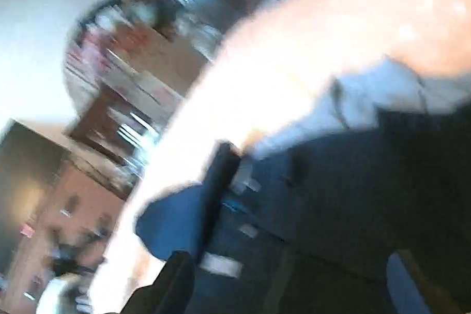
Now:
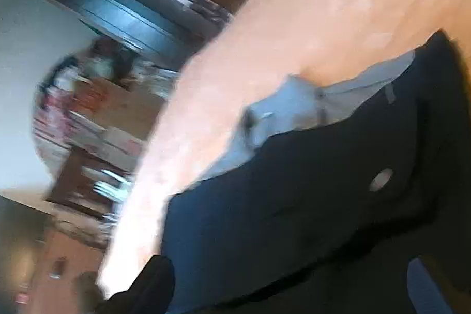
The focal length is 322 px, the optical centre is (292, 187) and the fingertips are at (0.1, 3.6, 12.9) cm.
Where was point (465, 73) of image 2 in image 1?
out of view
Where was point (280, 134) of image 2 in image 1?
[374, 110]
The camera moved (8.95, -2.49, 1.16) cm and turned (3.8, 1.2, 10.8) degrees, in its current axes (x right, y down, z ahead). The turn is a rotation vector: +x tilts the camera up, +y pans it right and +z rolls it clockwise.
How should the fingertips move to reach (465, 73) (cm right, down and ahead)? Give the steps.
Same point in image 1: out of view, so can't triangulate
Depth ≈ 21.8 cm
Right of the camera ≈ 13.8 cm
Down from the camera ≈ -9.2 cm
Offset = (right, down, depth) - fingertips = (13.8, -9.2, 21.8) - (0.1, 3.6, 12.9) = (13.7, -12.8, 8.9) cm
Would the fingertips close on that exact spot? no
